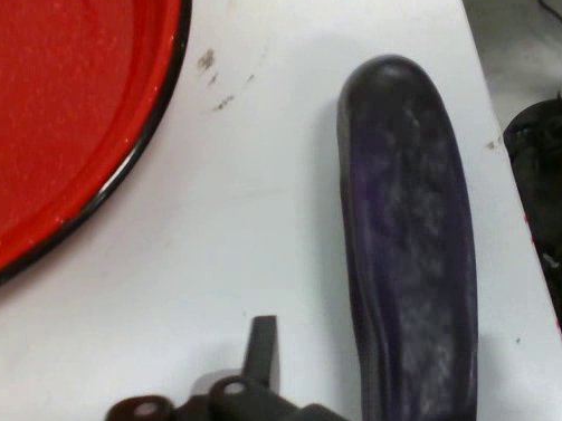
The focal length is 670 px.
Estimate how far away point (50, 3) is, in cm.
27.7
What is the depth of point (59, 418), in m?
0.239
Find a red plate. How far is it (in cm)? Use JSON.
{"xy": [22, 153], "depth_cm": 25.9}
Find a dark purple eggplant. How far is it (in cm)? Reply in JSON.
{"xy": [413, 265], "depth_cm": 22.6}
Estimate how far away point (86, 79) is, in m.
0.269
